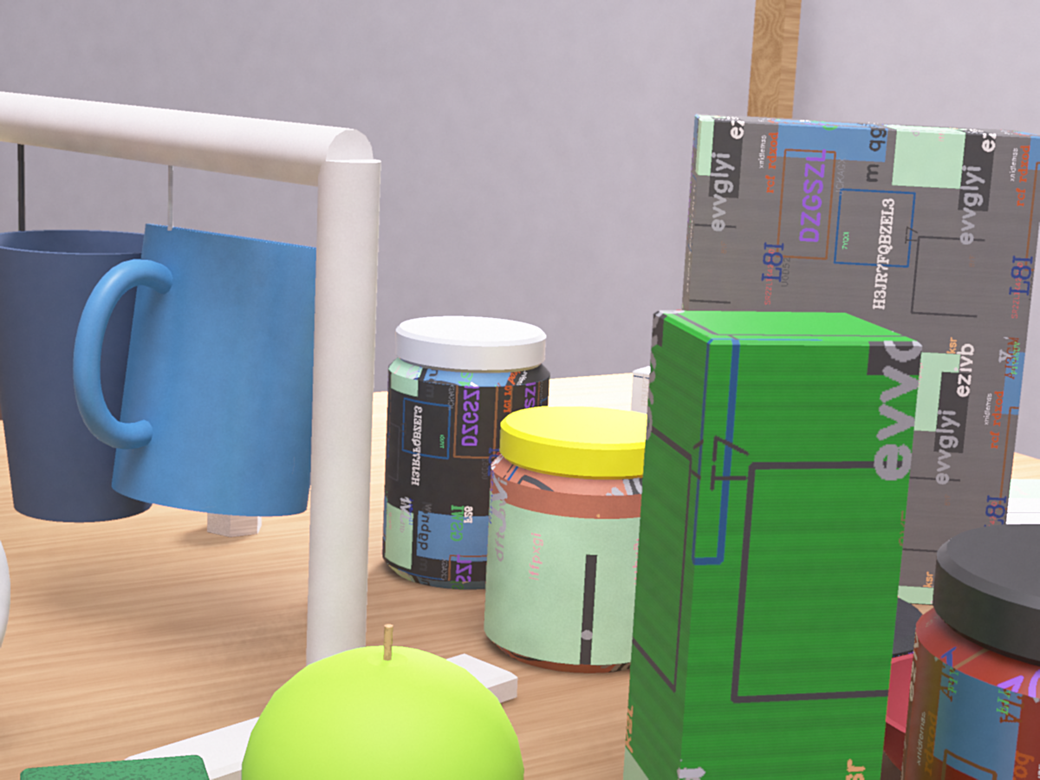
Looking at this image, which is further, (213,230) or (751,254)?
(213,230)

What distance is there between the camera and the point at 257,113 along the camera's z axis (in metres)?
4.232

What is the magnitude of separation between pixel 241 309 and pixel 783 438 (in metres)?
0.356

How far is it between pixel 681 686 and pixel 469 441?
0.440m

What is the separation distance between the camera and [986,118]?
128.61 inches

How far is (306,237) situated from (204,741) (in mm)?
3685

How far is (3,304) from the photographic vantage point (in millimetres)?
677

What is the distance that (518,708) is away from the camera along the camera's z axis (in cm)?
65.4

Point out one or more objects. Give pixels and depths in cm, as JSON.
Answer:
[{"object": "cup", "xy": [42, 375], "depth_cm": 67.7}]

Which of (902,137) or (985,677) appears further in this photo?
(902,137)

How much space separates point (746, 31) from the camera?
3.505 metres

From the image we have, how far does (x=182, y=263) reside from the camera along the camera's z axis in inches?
25.42

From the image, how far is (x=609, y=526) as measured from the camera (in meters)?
0.676

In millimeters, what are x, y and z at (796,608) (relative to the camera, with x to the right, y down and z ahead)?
(55, 43, 336)

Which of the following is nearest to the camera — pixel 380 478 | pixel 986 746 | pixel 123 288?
pixel 986 746

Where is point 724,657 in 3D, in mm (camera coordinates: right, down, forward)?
(41, 53, 334)

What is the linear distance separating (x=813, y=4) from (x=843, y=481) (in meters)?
3.232

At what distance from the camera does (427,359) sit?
0.773m
